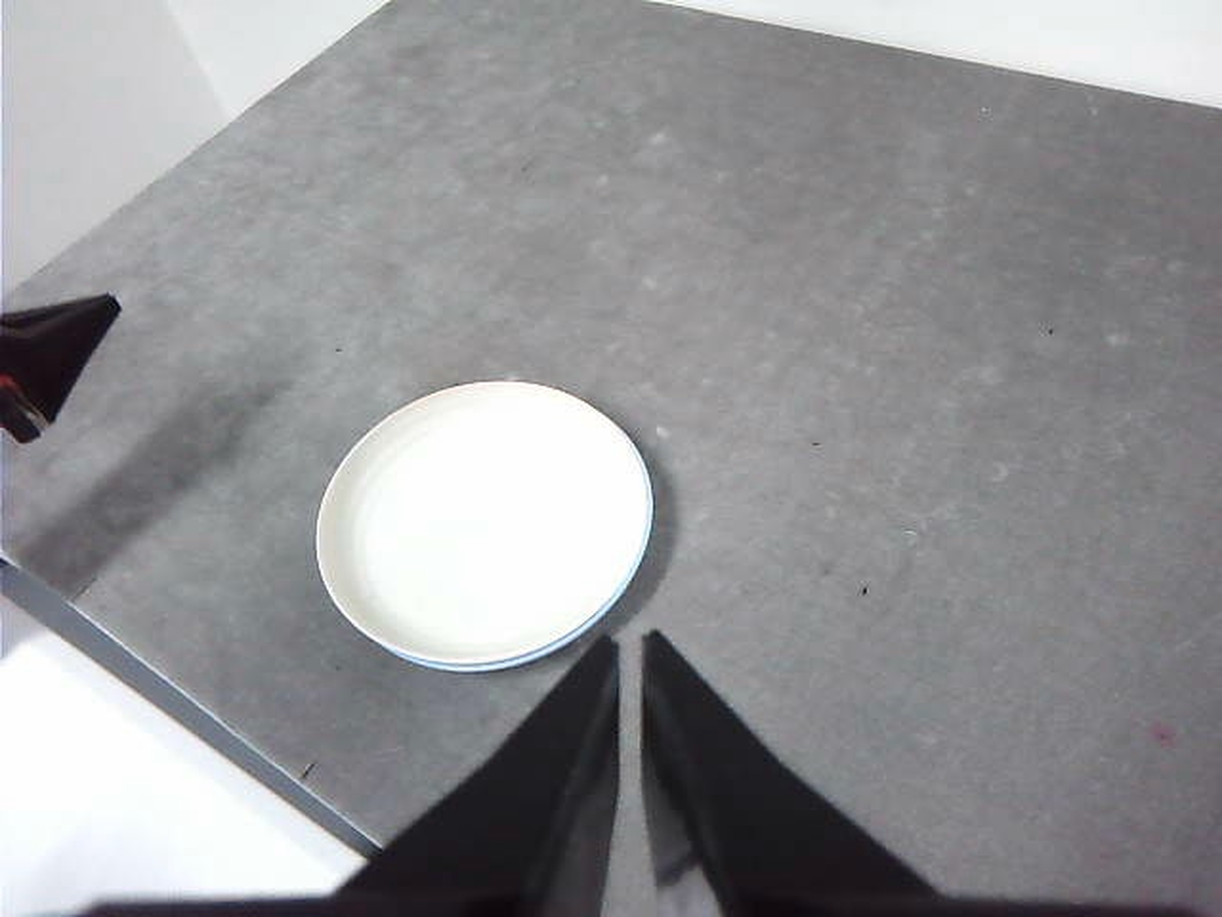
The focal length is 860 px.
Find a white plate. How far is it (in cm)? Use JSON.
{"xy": [485, 516], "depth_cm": 54.3}
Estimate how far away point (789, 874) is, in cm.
6.8
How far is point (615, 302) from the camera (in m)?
0.66
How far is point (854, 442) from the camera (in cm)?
55.4
